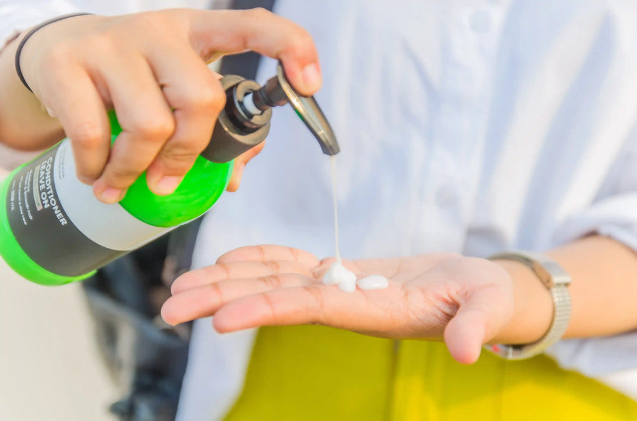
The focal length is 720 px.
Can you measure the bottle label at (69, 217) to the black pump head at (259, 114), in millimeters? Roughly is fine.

The black pump head at (259, 114) lies at a distance from the bottle label at (69, 217) of about 109mm.

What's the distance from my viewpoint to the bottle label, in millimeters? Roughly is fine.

The distance between the lens and the bottle label is 351mm.

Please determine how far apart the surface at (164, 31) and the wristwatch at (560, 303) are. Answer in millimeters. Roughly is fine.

The Euclidean distance from the surface at (164, 31) to the wristwatch at (560, 303) measures 250mm.

